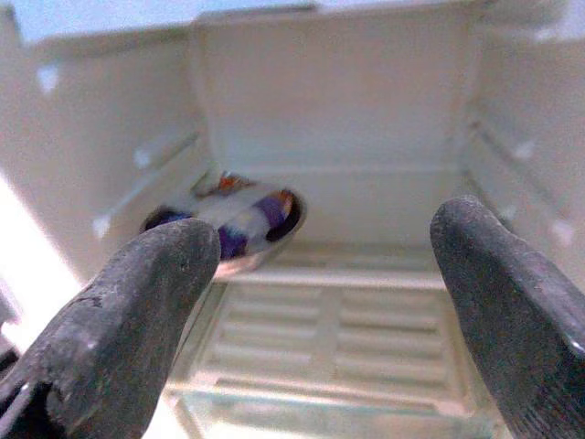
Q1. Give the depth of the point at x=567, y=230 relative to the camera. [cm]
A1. 28.6 centimetres

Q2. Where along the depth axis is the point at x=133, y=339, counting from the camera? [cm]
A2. 6.4 centimetres

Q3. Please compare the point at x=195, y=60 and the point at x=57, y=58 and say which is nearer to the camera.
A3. the point at x=57, y=58

